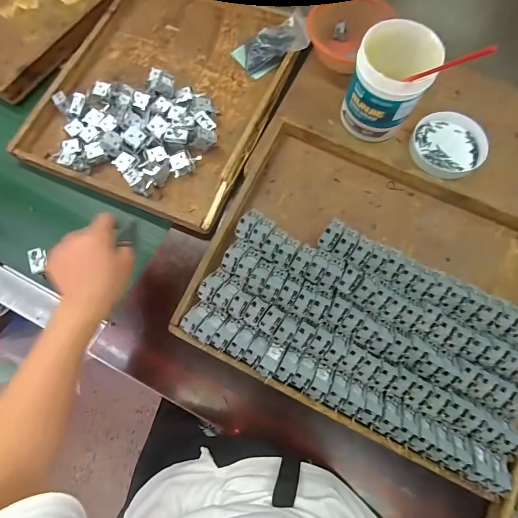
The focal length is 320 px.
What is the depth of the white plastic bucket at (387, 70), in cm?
51.7
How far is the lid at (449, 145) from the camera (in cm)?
56.2
